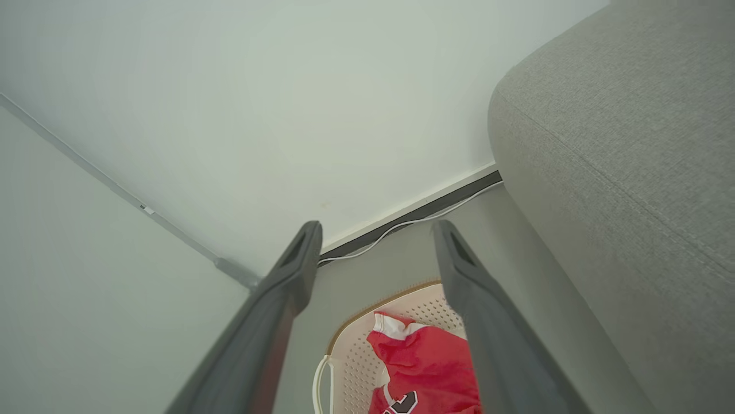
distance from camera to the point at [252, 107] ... 59.0 cm
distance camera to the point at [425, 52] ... 53.1 cm
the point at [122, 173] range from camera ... 67.0 cm
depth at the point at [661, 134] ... 20.5 cm
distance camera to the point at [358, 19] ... 49.8 cm
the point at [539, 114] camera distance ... 32.6 cm
